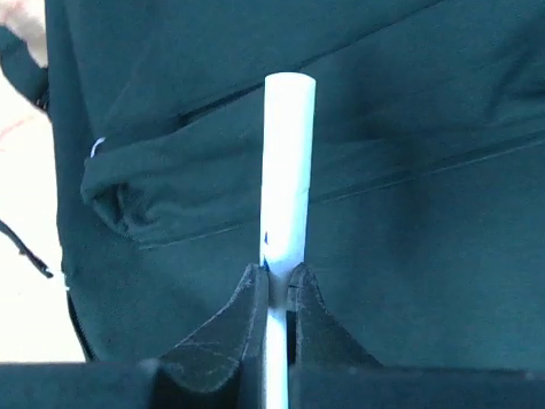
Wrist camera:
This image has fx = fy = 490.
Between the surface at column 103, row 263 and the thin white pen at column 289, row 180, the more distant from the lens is the surface at column 103, row 263.
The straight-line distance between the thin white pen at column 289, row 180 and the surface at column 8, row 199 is 35.1 centimetres.
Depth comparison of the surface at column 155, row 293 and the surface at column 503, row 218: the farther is the surface at column 155, row 293.
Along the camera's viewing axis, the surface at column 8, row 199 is 40.5 centimetres out.
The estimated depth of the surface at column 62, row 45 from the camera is 26.4 centimetres.
